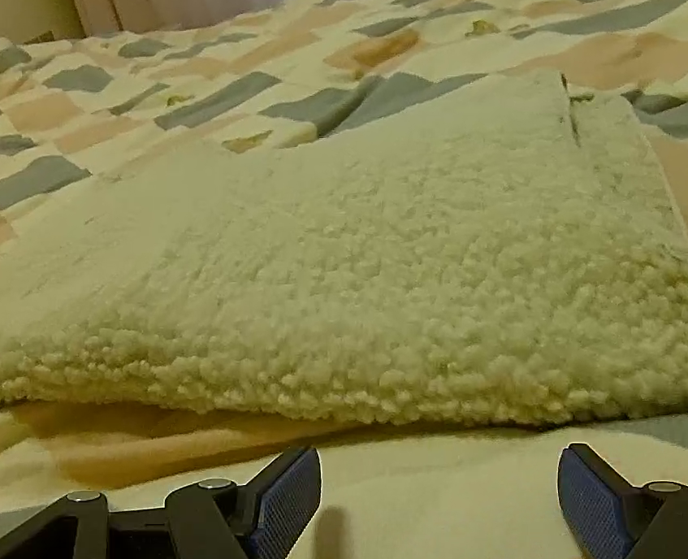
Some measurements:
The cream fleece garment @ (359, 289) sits 226 millimetres from the camera.
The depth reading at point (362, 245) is 240 millimetres.
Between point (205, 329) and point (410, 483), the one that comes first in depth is point (410, 483).
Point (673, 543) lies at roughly 68 millimetres from the camera.
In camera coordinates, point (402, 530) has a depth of 160 millimetres.
